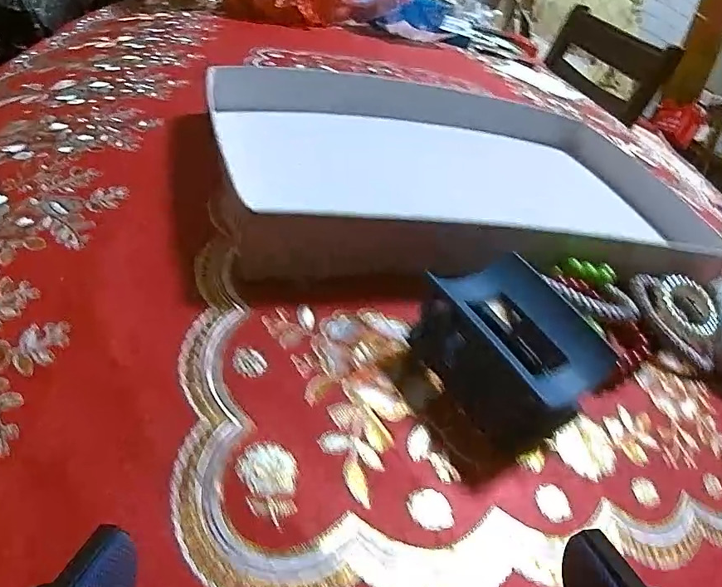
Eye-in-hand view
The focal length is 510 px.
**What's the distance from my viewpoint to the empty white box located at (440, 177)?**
31.8 cm

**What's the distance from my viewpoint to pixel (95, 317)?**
17.1 cm

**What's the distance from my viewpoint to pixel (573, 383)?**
16.1 cm

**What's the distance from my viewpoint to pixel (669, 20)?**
252.0 cm

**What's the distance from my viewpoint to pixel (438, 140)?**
37.4 cm

